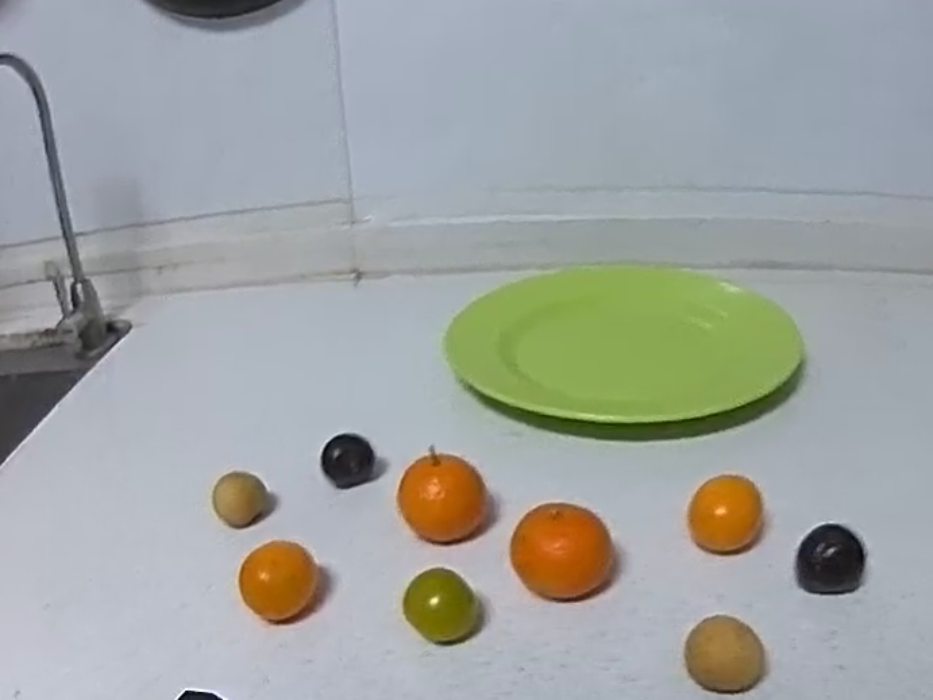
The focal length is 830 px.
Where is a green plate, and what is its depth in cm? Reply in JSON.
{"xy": [592, 341], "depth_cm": 52.9}
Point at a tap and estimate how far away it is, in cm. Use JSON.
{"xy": [83, 310], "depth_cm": 57.2}
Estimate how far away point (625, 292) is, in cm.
58.0
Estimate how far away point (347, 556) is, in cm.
35.9
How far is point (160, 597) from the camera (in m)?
0.33
